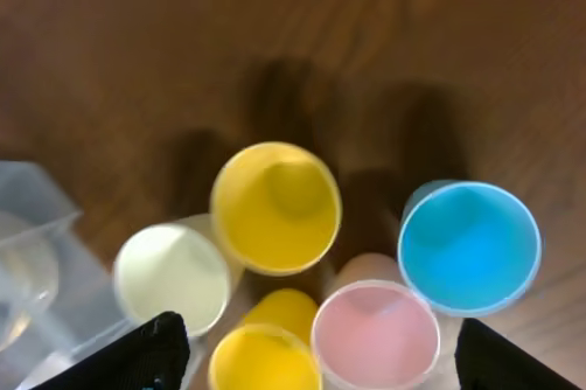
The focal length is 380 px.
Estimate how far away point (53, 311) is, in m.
0.359
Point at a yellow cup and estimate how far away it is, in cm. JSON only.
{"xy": [264, 369], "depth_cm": 28.9}
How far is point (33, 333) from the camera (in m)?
0.368
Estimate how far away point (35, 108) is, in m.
0.319
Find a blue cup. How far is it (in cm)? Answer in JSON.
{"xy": [468, 239], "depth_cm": 27.9}
